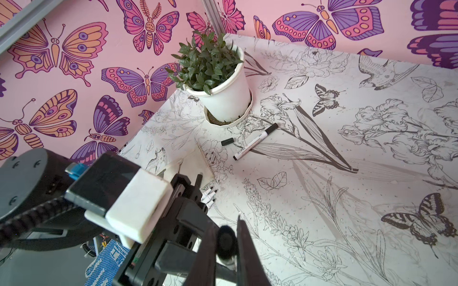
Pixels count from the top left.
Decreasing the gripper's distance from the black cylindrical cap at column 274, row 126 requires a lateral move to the right.
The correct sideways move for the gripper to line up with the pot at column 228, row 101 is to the right.
